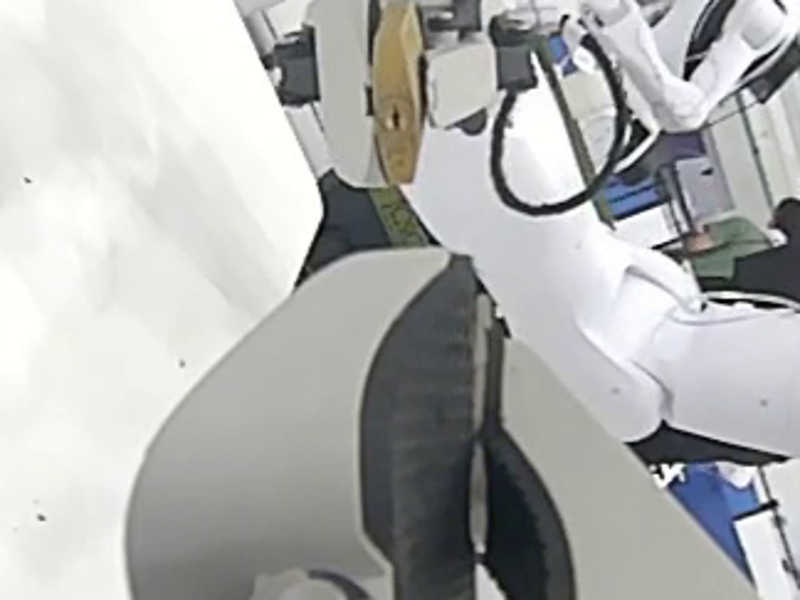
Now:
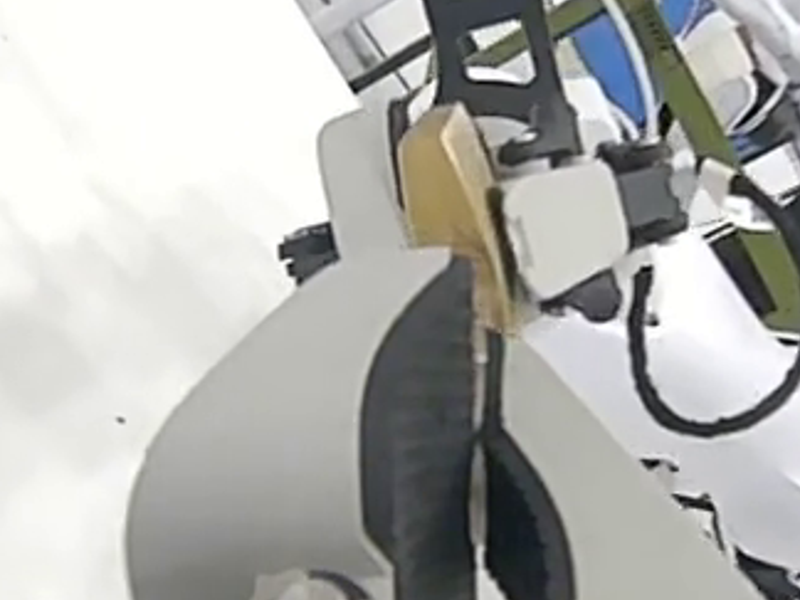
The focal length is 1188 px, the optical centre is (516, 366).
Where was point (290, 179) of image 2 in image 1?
[181, 86]
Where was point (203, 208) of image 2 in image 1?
[105, 83]
